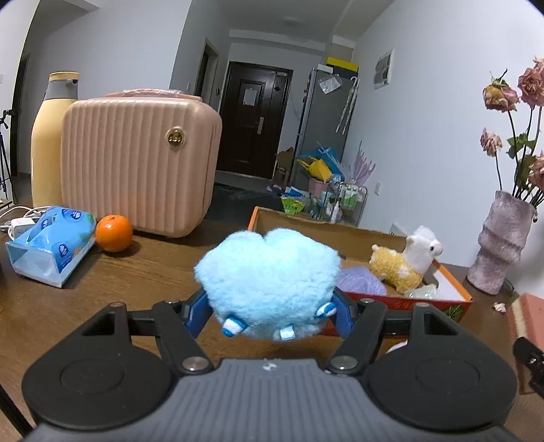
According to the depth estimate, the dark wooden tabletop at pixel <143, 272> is 0.32 meters from the camera.
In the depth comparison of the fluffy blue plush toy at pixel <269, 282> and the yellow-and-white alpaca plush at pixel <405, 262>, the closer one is the fluffy blue plush toy.
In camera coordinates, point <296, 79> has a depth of 4.00 meters.
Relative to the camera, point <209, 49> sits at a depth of 2.93 meters.
